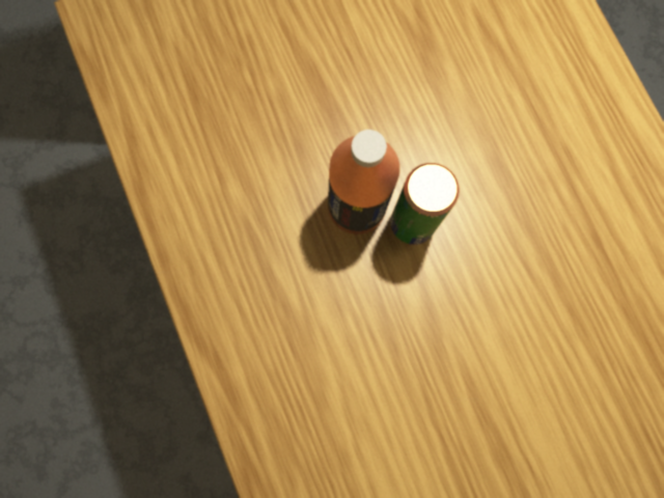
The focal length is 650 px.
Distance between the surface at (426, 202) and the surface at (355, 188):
7.0cm
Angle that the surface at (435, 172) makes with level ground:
0°
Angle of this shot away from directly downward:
12°
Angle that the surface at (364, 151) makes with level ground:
0°
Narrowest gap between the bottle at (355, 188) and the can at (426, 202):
0.7cm
